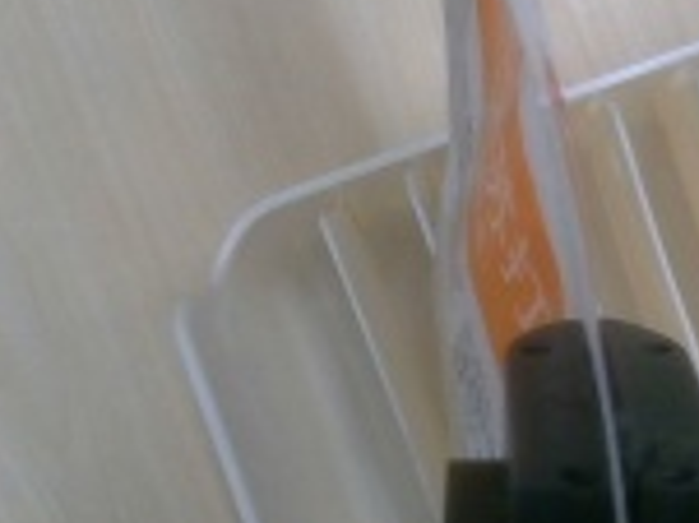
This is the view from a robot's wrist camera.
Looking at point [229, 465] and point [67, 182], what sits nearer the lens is point [229, 465].
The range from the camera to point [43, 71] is 32 cm.
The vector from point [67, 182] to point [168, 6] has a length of 6 cm.
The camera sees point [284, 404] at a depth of 31 cm.
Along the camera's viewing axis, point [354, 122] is 31 cm out.
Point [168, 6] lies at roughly 32 cm from the camera.
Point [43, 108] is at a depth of 32 cm.
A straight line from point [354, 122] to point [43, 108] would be 9 cm long.
